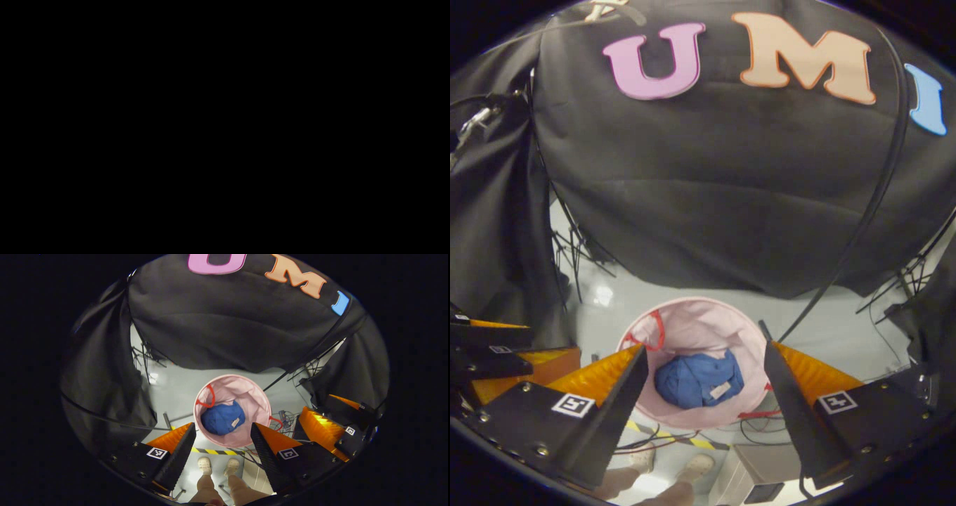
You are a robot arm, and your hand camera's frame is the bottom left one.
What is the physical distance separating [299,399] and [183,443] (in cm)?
146.7

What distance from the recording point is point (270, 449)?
71mm

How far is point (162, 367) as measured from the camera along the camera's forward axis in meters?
0.985

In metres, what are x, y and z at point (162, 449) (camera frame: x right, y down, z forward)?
(-0.050, 0.064, 0.066)

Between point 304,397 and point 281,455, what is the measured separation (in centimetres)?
150.1

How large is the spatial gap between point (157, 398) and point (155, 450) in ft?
3.299

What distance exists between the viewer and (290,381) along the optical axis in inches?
48.08

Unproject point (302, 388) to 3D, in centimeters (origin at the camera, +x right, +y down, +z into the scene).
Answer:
(104.2, 10.4, 120.3)

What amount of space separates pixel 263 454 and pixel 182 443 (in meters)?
0.077

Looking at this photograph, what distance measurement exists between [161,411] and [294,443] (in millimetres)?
1027

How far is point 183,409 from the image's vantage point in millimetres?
886

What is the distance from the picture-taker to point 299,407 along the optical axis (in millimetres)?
1115

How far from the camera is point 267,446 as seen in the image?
78mm

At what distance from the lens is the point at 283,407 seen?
3.641 feet

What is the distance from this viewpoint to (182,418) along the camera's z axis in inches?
33.66

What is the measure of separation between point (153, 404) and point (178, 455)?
1.025m

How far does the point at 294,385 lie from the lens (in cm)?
120.9

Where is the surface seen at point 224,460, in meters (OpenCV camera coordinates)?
(0.011, 0.778, 0.731)
